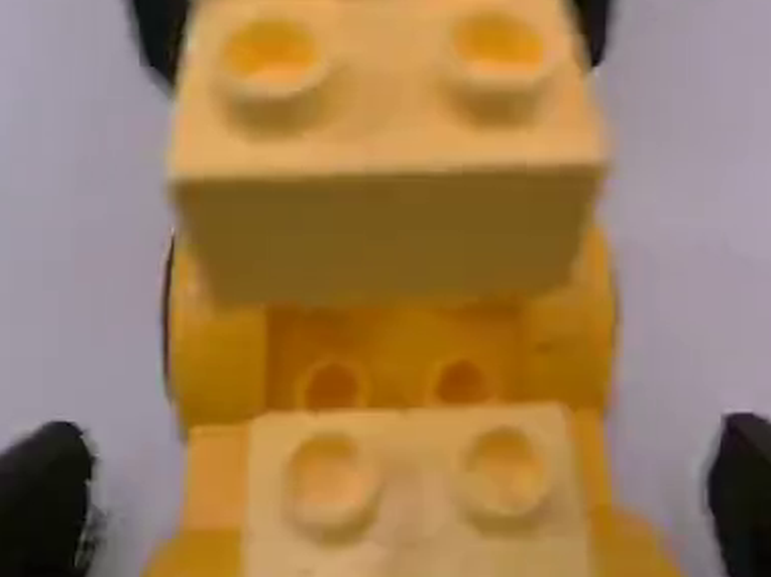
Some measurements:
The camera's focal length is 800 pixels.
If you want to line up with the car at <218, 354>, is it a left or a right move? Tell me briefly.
To line up with the car at <218, 354>, the gripper must shift left.
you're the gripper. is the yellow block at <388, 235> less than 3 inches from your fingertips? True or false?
True.
